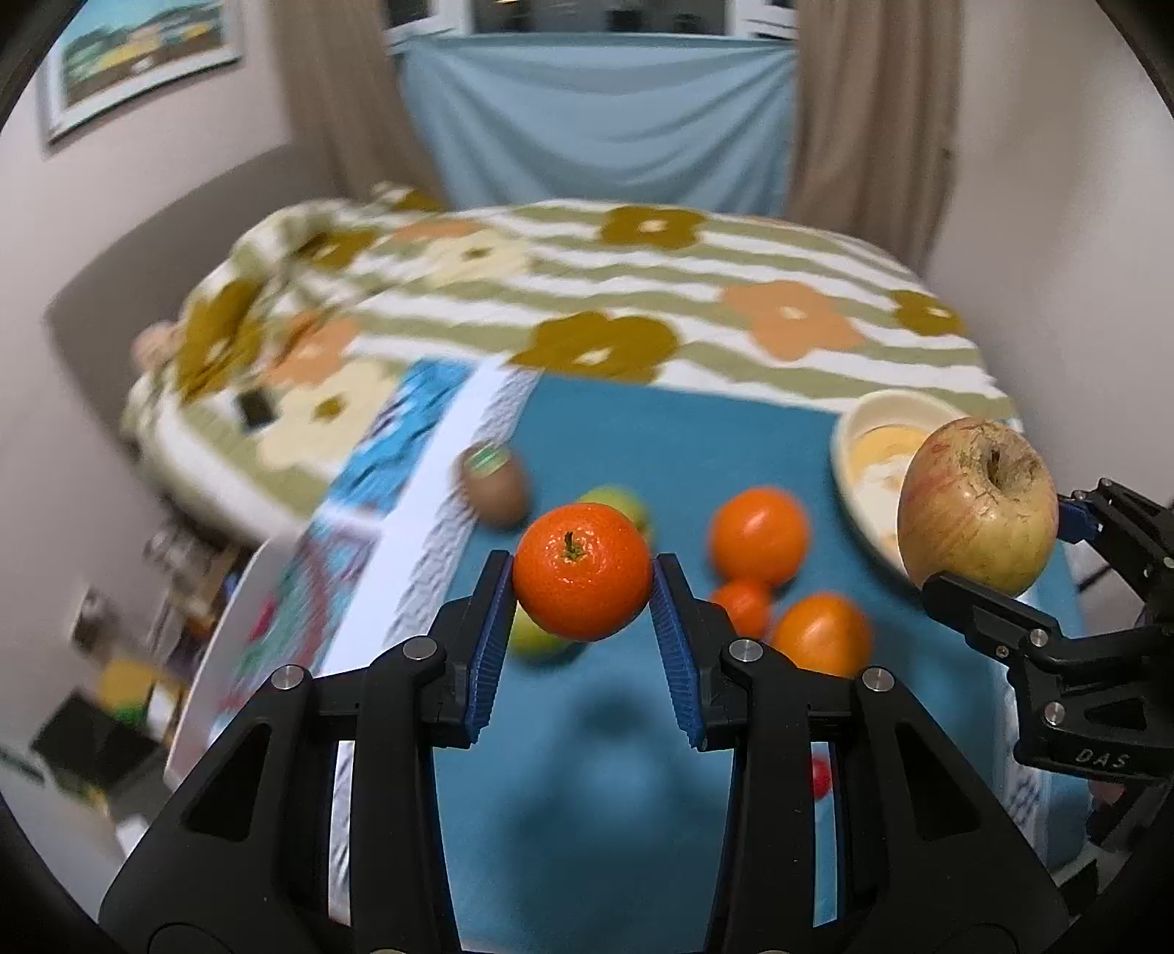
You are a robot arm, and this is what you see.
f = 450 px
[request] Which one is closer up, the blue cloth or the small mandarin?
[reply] The small mandarin
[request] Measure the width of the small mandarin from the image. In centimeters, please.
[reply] 3.5 cm
